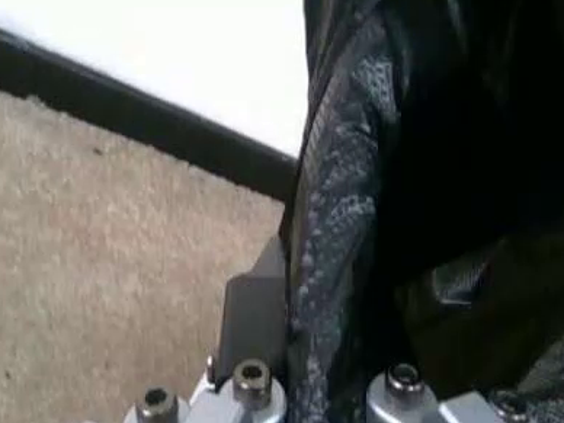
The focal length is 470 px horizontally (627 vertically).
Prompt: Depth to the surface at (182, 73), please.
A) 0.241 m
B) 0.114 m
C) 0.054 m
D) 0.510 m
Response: D

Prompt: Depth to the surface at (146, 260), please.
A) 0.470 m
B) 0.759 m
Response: A

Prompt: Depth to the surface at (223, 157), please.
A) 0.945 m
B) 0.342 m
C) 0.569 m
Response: C

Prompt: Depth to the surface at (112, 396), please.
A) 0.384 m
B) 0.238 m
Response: A

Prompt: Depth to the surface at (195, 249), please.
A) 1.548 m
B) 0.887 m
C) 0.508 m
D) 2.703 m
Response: C

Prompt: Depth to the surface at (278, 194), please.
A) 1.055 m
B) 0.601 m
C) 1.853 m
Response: B

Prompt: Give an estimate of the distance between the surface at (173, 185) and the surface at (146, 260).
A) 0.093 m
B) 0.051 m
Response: A

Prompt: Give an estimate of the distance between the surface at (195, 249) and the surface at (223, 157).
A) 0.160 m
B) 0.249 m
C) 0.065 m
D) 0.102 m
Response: D

